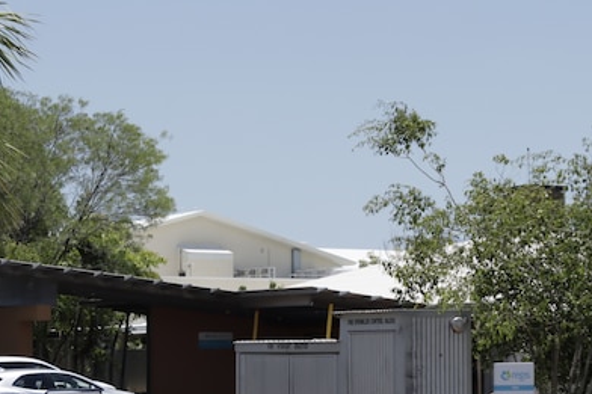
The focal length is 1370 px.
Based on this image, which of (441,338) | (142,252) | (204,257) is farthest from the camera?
(204,257)

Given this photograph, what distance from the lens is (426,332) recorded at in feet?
59.5

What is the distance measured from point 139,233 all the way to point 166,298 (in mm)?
19747

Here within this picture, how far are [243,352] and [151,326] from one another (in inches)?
811

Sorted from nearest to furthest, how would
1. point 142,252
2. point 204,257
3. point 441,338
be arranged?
point 441,338 < point 142,252 < point 204,257

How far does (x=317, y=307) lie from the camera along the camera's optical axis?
40.5 m

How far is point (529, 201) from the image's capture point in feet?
60.9

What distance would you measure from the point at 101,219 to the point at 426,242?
37.2 meters

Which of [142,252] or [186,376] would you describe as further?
[142,252]

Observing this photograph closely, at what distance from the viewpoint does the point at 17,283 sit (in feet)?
128

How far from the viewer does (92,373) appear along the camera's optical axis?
46464mm

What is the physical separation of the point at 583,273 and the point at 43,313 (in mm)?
24021

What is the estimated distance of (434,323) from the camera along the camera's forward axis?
18.1 metres

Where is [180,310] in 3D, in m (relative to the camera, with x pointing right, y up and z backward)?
(-3.54, -3.48, -41.72)

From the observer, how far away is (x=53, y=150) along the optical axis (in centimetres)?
5516

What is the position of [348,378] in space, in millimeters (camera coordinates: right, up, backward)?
(715, -2499, -18883)

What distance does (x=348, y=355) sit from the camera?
18856mm

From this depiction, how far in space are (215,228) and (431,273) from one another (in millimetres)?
60694

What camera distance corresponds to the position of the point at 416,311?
18.2 metres

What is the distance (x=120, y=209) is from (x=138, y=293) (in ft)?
53.7

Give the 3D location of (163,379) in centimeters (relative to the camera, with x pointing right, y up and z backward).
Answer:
(-399, -553, -4106)

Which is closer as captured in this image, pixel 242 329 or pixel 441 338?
pixel 441 338

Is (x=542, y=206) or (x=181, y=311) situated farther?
(x=181, y=311)
